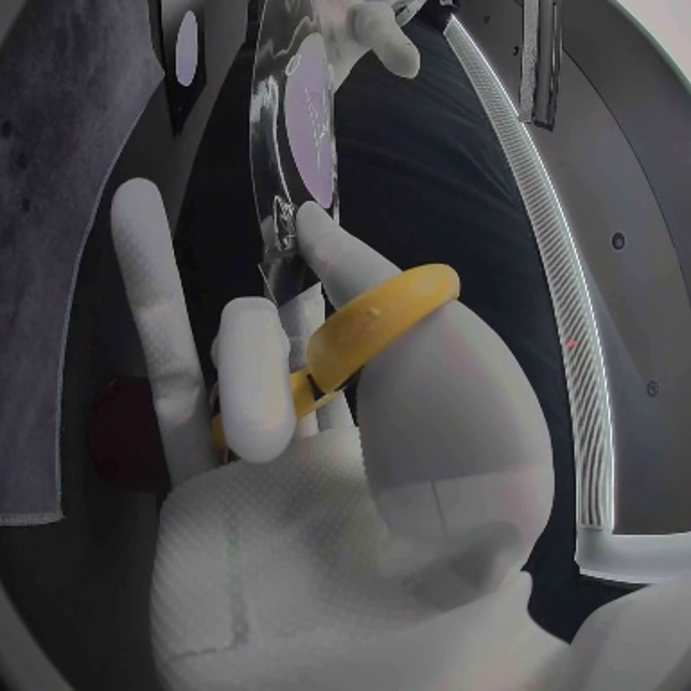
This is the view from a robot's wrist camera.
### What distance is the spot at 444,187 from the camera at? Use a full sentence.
Looking through the camera, the spot at 444,187 is about 109.3 cm away.

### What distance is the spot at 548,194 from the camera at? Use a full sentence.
Looking through the camera, the spot at 548,194 is about 108.6 cm away.

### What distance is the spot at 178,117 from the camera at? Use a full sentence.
Looking through the camera, the spot at 178,117 is about 22.2 cm away.

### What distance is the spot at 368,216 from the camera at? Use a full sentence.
Looking through the camera, the spot at 368,216 is about 94.0 cm away.

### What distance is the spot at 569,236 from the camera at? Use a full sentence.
Looking through the camera, the spot at 569,236 is about 98.4 cm away.

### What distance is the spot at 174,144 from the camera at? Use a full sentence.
Looking through the camera, the spot at 174,144 is about 23.7 cm away.

